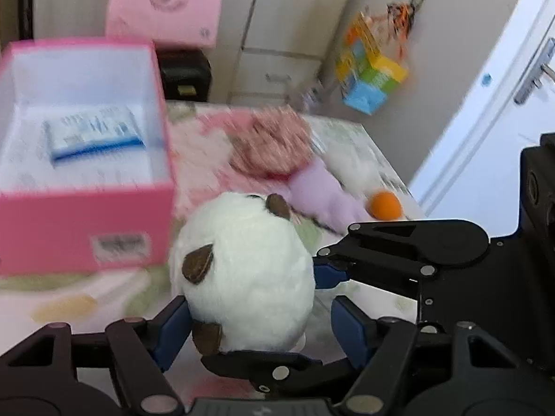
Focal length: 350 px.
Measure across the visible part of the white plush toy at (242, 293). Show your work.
Real size ≈ 7.3 cm
Edges: (237, 192), (246, 350)
Size in pixels = √((246 − 237)² + (350 − 192)²) = 158 px
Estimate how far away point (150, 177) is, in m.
0.393
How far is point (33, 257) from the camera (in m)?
0.254
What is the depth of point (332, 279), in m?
0.202
